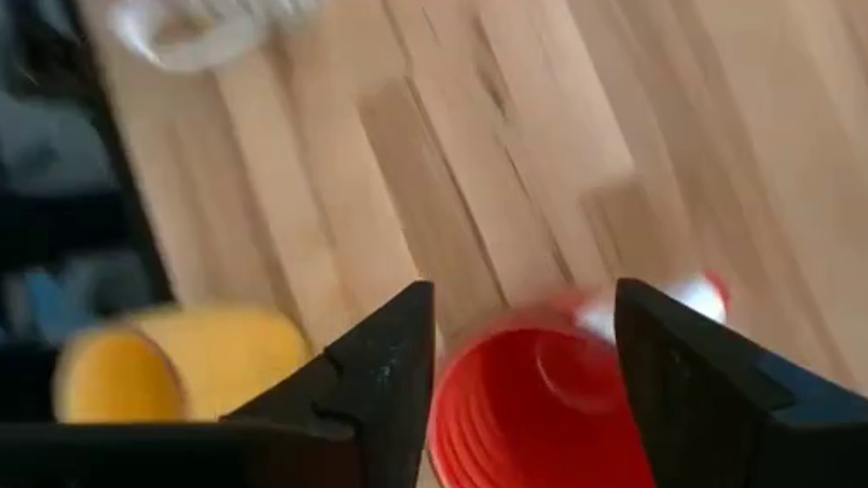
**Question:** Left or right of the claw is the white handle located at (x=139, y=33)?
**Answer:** Left

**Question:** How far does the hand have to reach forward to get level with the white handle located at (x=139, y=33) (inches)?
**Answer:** About 7.4 in

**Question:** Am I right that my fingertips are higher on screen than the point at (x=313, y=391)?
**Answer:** Yes

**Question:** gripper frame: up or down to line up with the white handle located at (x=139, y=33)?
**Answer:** Up

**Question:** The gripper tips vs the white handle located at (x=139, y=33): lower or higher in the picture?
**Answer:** Lower

